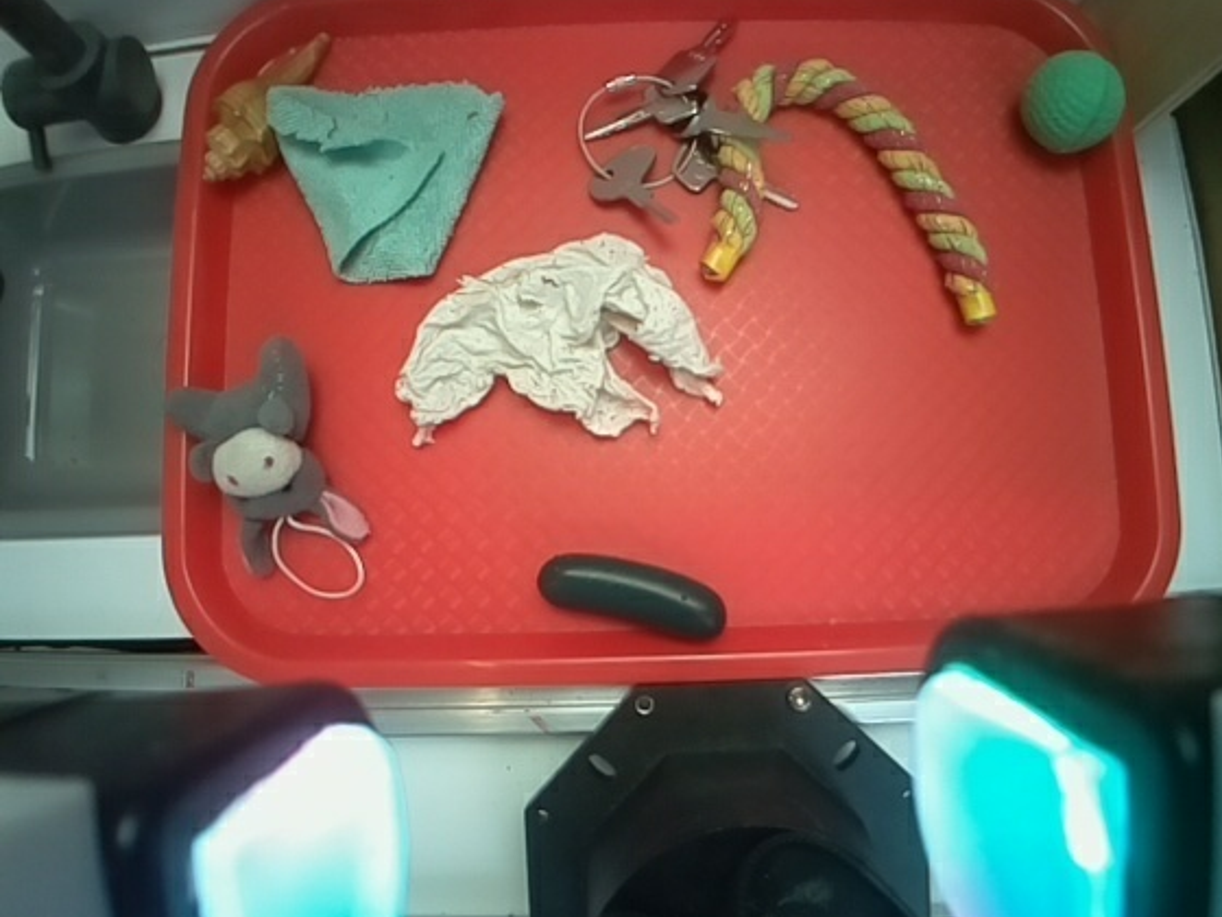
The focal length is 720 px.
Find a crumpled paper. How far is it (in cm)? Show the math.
Position in the image: (555, 335)
Endpoints: (405, 401), (690, 313)
Apparent size = √((690 - 405)² + (401 - 313)²) = 298 px
True size ≈ 11.9 cm
Depth = focal length · true size / apparent size = 720 · 11.9 / 298 = 28.8 cm
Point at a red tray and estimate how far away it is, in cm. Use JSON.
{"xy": [1137, 376], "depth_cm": 29.6}
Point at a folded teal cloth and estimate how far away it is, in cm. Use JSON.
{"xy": [396, 171], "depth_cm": 29.8}
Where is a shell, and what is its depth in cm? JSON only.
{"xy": [243, 132], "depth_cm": 28.8}
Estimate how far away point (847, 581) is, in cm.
29.5
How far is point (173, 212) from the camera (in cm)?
30.9
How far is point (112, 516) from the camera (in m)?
0.295
